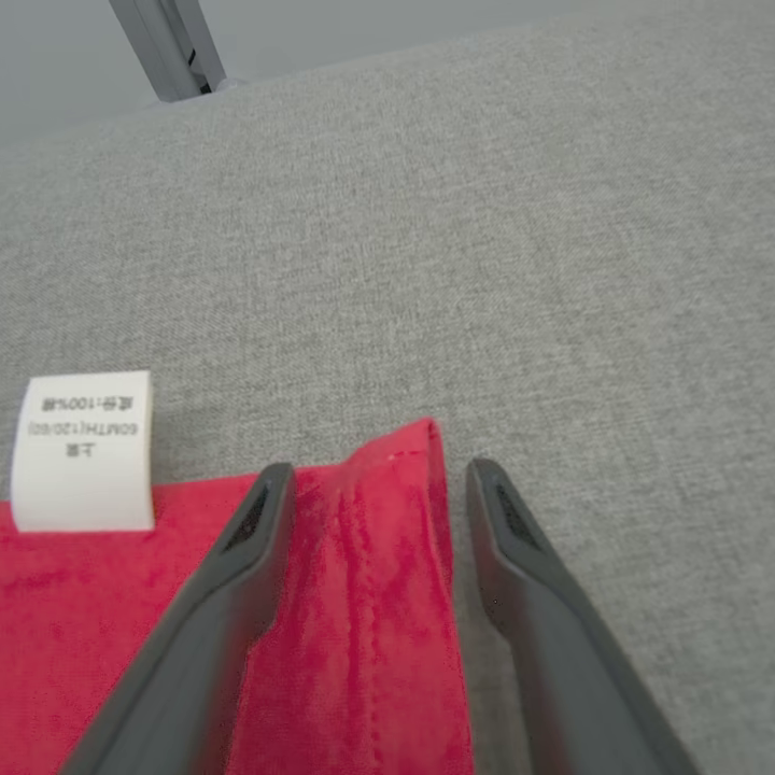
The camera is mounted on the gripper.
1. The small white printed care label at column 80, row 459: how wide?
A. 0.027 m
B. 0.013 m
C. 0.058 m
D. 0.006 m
A
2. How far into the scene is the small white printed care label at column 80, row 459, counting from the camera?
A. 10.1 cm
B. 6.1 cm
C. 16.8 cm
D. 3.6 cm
A
